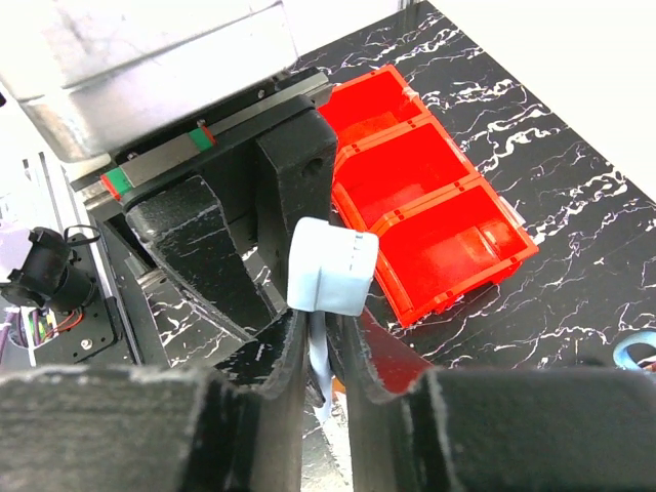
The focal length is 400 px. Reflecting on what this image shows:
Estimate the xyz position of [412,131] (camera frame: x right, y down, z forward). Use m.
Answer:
(0.113, -0.167, 0.564)

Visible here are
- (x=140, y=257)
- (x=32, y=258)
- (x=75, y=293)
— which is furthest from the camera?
(x=75, y=293)

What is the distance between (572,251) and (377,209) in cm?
27.6

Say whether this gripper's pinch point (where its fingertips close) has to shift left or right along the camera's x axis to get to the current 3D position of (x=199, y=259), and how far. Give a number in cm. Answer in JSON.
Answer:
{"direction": "left", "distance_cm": 3.6}

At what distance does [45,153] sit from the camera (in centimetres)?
71.0

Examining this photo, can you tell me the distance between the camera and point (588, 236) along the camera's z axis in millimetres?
557

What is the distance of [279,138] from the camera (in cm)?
11.3

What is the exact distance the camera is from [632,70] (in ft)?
1.69

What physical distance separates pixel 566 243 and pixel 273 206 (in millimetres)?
546

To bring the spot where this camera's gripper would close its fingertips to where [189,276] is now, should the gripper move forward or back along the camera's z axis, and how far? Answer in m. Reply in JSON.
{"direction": "back", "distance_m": 0.032}

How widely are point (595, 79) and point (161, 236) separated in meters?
0.67

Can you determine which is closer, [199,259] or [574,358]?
[199,259]

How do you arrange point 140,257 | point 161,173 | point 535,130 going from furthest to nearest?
point 535,130, point 140,257, point 161,173

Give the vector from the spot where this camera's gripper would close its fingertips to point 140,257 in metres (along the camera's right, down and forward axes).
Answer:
(-0.075, -0.016, 0.011)

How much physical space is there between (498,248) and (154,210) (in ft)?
1.69

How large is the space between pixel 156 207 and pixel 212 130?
0.03 meters

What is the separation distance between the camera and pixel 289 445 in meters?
0.07

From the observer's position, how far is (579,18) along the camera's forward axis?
54.3 centimetres

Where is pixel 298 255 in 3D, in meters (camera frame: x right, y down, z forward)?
(-0.009, 0.001, 0.104)

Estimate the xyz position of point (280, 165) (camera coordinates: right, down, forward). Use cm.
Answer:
(-1.4, -2.3, 11.1)

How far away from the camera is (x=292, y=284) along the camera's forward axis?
4.33 inches

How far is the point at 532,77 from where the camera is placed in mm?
666

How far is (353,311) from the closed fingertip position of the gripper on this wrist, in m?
0.04

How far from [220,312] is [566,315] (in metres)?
0.51

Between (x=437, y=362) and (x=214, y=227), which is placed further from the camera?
(x=437, y=362)

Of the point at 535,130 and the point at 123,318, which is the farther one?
the point at 535,130

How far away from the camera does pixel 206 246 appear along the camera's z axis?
4.49 inches
